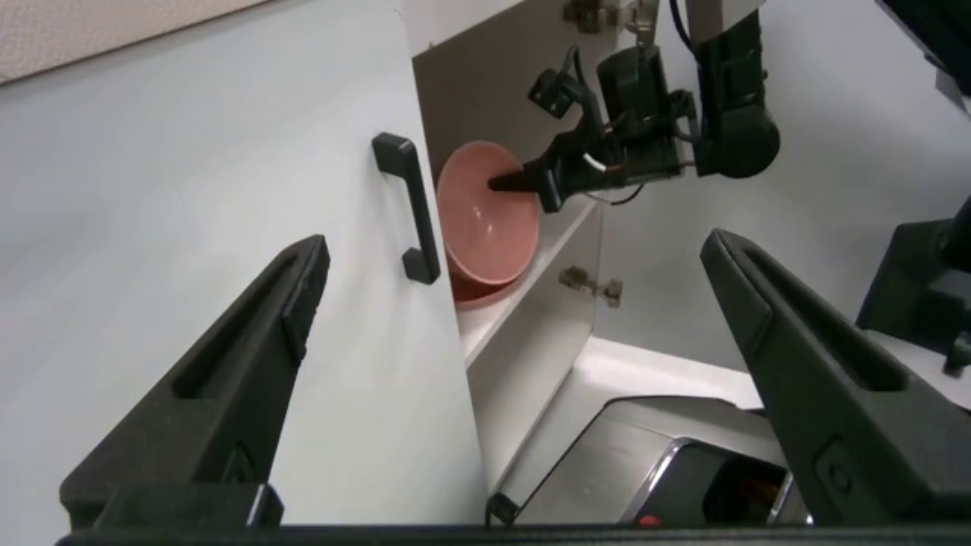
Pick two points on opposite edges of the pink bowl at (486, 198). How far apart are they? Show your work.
Real size ≈ 15.1 cm
Endpoints: (478, 141), (500, 283)
Apparent size = √((500 − 478)² + (283 − 141)²) = 144 px
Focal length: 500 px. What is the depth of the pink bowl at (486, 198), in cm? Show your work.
Distance from the camera = focal length × real size ÷ apparent size = 500 × 15.1 ÷ 144 = 52.4 cm
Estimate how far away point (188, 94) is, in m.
0.181
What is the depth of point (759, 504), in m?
0.603
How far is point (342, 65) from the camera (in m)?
0.238
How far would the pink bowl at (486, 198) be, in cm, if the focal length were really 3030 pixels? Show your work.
Distance from the camera = focal length × real size ÷ apparent size = 3030 × 15.1 ÷ 144 = 317.7 cm
